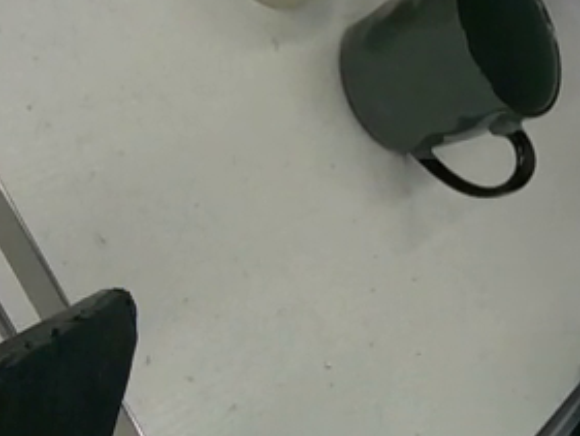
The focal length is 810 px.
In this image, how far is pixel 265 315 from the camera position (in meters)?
0.370

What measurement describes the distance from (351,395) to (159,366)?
105 mm

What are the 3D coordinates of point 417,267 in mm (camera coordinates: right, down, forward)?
(72, 28, 444)

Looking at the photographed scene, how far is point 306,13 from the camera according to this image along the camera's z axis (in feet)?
1.414

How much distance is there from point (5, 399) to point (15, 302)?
0.669 ft

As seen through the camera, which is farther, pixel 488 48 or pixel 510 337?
pixel 510 337

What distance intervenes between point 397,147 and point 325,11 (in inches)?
3.32

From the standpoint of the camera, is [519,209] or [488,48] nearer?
[488,48]

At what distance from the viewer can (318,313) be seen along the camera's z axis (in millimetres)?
390

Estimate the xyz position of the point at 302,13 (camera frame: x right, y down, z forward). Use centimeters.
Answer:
(0.7, -10.8, 42.9)

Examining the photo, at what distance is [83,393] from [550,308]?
442 millimetres

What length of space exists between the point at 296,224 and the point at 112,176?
0.096m

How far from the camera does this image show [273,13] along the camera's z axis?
415 mm

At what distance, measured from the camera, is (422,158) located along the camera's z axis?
0.441 m

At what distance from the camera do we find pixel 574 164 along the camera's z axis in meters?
0.584

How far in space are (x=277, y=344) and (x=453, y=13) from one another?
6.79 inches

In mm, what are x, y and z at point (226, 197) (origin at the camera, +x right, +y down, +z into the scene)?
(-28, -9, 371)

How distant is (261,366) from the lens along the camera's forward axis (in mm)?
362

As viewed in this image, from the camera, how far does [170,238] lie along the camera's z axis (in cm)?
34.8

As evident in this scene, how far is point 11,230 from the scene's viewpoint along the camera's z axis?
0.307 metres
